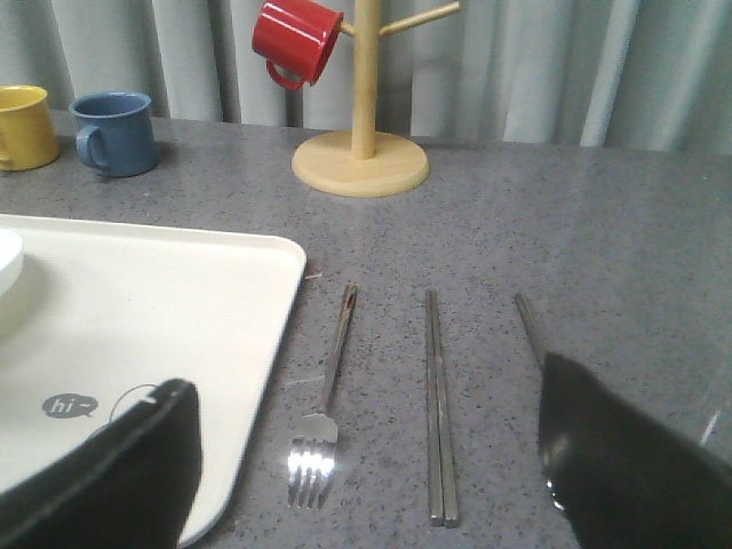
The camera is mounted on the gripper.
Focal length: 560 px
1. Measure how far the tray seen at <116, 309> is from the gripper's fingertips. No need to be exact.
0.34 metres
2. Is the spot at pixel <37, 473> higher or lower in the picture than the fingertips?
lower
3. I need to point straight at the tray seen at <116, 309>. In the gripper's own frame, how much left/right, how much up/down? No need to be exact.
0.18 metres left / 0.10 metres down
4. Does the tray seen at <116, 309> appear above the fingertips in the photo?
yes
